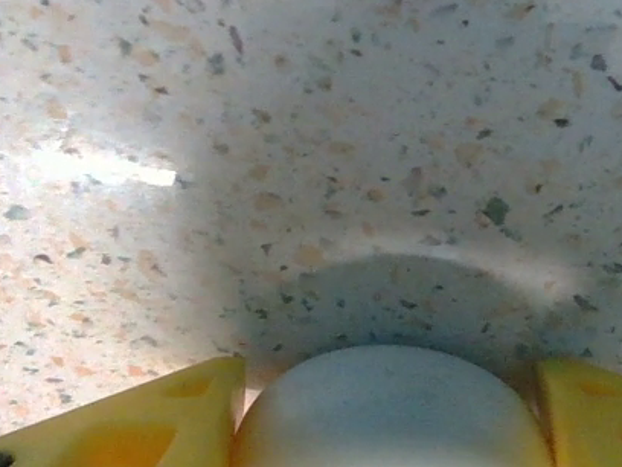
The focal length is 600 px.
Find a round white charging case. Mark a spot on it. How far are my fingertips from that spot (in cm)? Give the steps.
Where the fingertips would meet: pixel (393, 389), depth: about 9.3 cm
Round white charging case: pixel (391, 444), depth: about 7.3 cm
Forward = object depth - fingertip depth = 7.3 - 9.3 = -2.0 cm
Right of the fingertips: about -0.1 cm
Down from the fingertips: about 0.0 cm
Distance = sqrt(forward^2 + right^2 + down^2) = sqrt((-2.0)^2 + (-0.1)^2 + 0.0^2) = 2.0 cm
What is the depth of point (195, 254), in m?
0.09
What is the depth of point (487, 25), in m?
0.07
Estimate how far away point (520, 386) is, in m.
0.10
